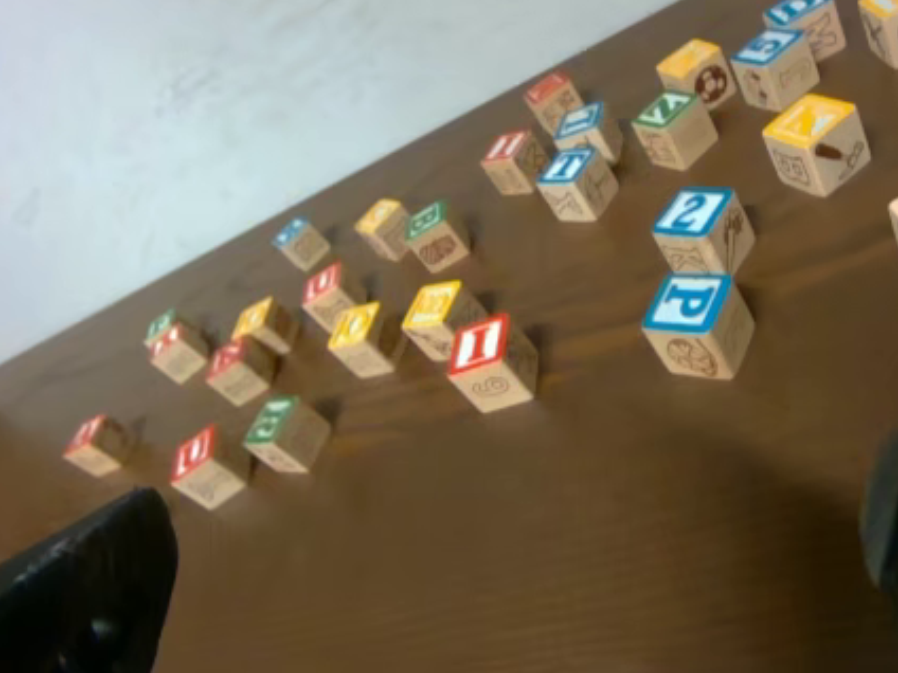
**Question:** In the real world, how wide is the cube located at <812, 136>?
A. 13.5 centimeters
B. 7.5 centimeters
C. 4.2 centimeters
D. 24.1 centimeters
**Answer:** C.

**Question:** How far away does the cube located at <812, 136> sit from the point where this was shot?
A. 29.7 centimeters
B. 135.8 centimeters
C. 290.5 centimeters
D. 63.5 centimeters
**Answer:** A.

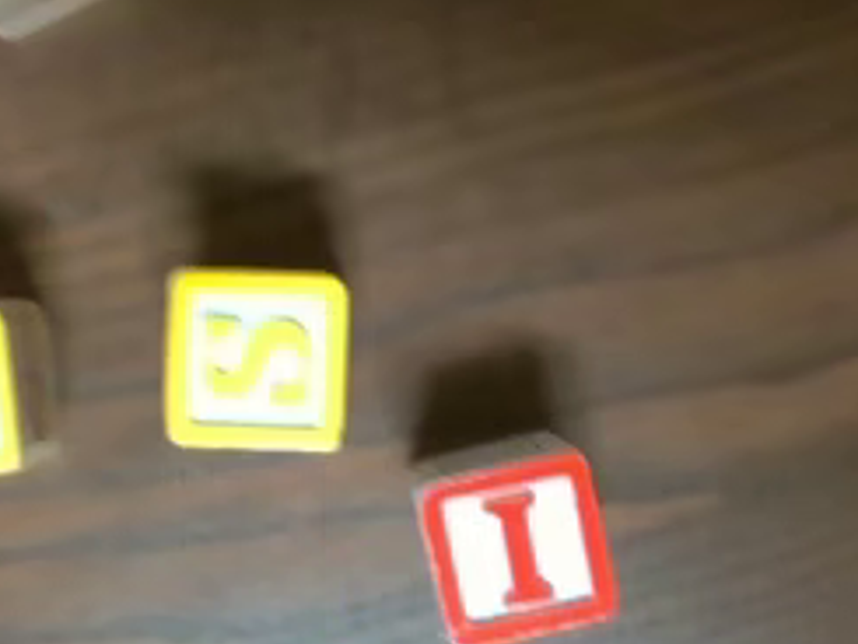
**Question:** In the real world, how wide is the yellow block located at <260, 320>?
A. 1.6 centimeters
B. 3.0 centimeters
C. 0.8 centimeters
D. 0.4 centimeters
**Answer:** B.

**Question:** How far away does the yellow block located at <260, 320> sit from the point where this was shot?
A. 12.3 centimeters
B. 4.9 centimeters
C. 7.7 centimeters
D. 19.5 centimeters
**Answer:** D.

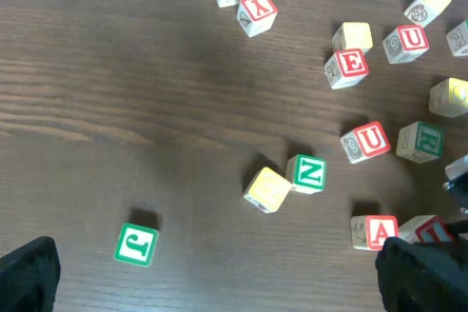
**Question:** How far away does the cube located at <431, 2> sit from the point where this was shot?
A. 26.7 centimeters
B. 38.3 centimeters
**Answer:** B.

